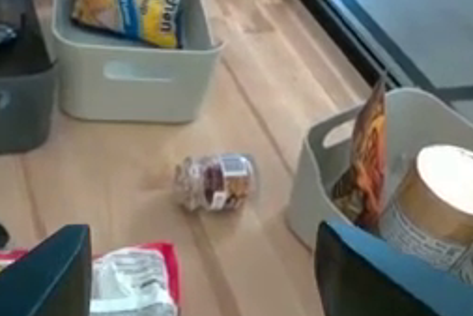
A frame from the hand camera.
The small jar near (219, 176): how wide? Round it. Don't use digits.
four centimetres

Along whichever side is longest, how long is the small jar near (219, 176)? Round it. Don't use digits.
six centimetres

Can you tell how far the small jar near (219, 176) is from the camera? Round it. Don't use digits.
forty-four centimetres

